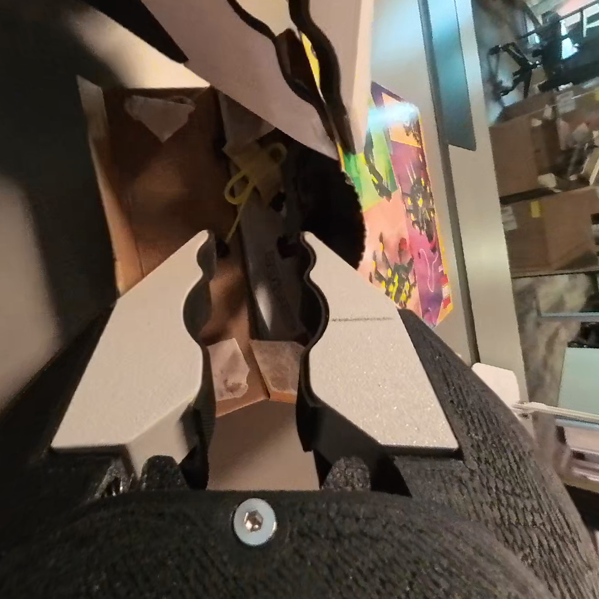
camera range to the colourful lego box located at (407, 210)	18 centimeters.
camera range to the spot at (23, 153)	11 centimeters.
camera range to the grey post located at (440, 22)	41 centimeters.
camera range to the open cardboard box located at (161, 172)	14 centimeters.
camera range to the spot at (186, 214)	15 centimeters.
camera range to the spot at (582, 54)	306 centimeters.
